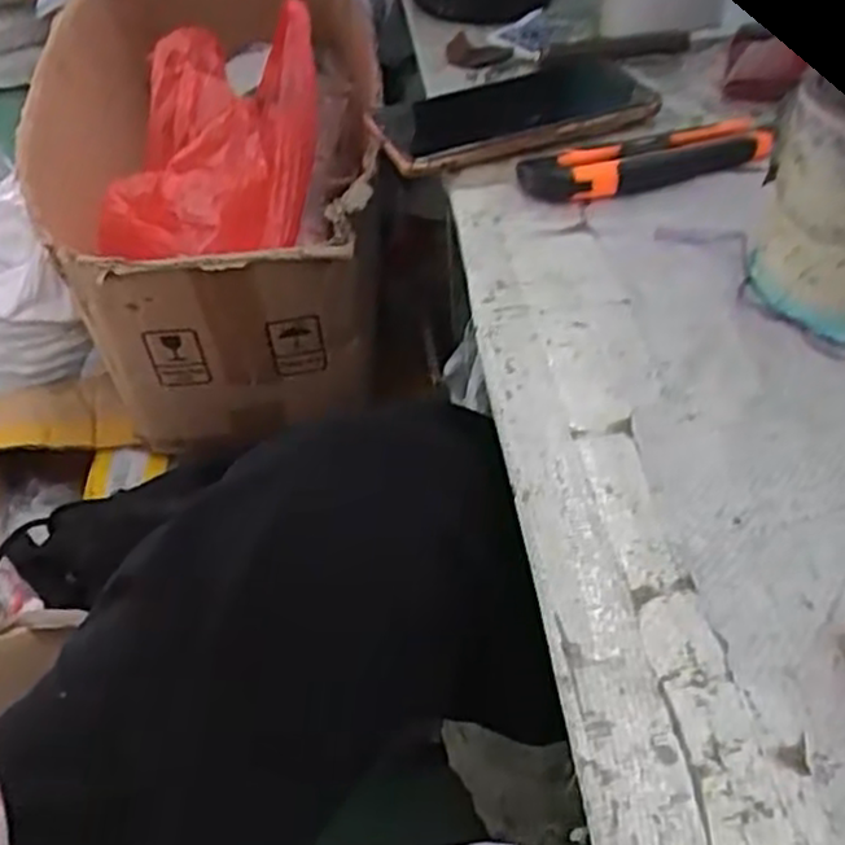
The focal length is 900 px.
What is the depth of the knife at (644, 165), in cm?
47.6
